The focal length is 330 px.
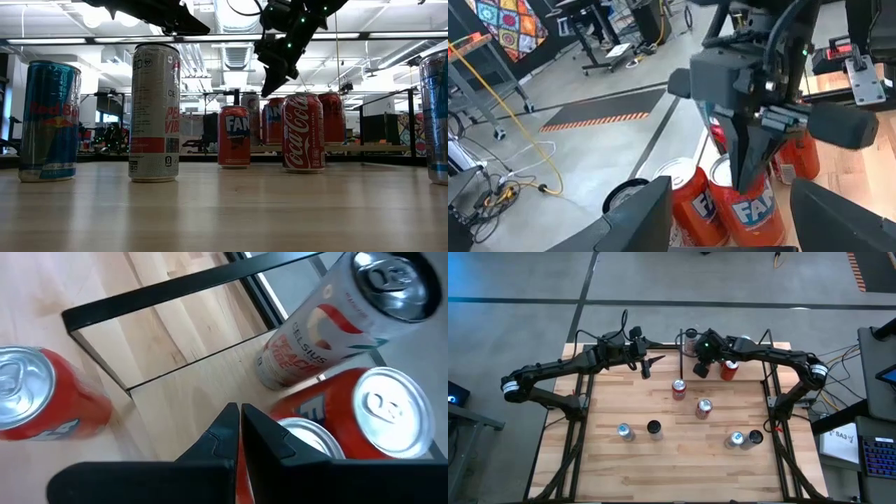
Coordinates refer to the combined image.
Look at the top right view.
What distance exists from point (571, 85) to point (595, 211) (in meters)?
2.756

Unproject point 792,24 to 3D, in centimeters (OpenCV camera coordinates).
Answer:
(9.2, -7.8, 24.3)

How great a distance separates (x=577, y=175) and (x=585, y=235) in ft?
8.563

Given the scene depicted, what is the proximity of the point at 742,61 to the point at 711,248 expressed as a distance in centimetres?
14.7

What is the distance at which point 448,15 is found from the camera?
4.389 metres

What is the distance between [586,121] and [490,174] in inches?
38.47

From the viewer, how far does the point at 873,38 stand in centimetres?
49.9

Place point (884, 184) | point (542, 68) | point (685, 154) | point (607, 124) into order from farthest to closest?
point (542, 68) → point (607, 124) → point (685, 154) → point (884, 184)

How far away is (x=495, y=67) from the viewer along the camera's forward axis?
4.115 meters

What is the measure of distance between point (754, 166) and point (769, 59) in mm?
106

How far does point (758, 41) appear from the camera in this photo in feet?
0.846

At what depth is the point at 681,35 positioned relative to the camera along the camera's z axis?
445.9 cm

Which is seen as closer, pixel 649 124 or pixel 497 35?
pixel 649 124

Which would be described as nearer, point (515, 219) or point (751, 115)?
point (751, 115)

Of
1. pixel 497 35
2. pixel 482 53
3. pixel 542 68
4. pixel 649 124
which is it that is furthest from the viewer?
pixel 542 68

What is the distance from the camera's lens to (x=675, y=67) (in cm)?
360.5

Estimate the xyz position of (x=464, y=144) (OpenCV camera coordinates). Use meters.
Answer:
(-2.421, 0.215, 4.023)

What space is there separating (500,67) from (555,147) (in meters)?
1.681

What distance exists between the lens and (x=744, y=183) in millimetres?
294

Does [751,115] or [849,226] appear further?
[751,115]

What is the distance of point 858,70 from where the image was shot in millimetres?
655

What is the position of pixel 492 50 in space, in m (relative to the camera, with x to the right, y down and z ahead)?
(-2.060, -0.866, 3.959)

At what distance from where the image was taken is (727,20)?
0.916ft
